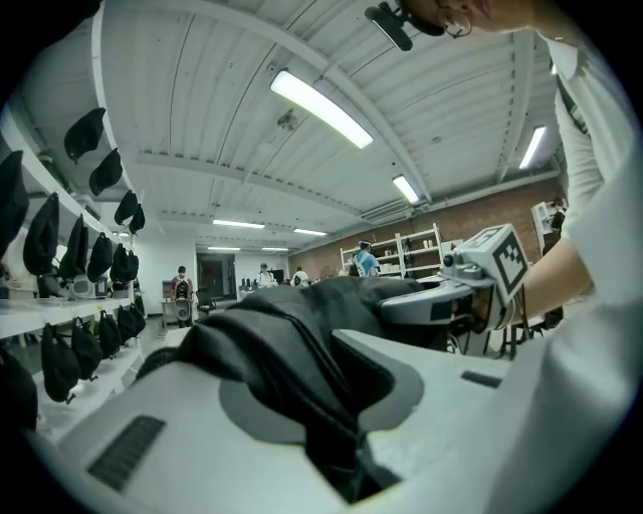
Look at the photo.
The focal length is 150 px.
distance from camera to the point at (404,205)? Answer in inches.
144.5 in
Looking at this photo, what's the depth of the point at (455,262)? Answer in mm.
159 mm
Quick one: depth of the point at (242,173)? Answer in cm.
213.9 cm
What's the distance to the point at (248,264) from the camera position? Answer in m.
4.916 m
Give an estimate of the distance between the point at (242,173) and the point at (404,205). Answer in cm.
386.5 cm
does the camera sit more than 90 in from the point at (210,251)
yes
